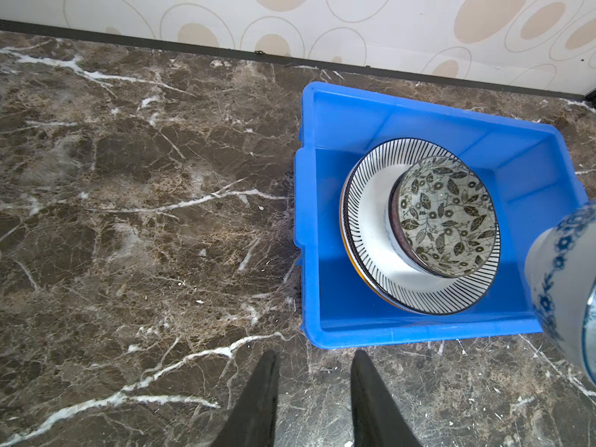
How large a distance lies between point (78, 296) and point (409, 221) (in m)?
0.355

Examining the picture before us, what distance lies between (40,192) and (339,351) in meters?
0.362

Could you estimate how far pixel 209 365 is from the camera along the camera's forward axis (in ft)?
0.865

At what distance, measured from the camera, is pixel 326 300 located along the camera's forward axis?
29.5 cm

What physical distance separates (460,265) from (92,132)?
1.429ft

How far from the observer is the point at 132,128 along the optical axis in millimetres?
320

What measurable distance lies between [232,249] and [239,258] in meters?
0.013

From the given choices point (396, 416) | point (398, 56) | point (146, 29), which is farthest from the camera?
point (398, 56)

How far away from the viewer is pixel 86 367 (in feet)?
0.812

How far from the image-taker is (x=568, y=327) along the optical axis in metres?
0.123

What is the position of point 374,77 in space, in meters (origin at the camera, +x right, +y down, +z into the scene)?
(0.132, -0.232, 0.418)

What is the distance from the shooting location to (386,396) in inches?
2.73

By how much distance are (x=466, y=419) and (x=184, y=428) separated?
12.51 inches

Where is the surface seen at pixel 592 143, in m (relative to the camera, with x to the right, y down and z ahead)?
(0.614, -0.155, 0.480)

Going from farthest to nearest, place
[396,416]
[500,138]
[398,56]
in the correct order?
[398,56], [500,138], [396,416]

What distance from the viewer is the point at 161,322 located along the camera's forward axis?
268 millimetres

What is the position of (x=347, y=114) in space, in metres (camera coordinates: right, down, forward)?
(0.059, -0.120, 0.291)

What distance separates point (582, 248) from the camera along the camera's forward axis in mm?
119

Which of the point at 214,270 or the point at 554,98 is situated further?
the point at 554,98

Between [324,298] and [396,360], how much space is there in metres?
0.114

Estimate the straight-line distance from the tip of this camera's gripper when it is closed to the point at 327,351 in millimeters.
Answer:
212

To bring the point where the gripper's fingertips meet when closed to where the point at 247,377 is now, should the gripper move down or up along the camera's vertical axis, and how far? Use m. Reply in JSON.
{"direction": "down", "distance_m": 0.100}

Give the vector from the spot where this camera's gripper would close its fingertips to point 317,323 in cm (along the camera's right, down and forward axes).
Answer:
(1.1, 2.3, 10.4)

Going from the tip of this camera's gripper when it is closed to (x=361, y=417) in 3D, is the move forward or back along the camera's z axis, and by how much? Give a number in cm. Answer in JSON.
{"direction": "back", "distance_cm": 2.0}

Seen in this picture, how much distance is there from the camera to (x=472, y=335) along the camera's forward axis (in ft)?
0.708

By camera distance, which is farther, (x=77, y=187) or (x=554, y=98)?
(x=554, y=98)

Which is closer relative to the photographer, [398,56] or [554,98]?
[398,56]
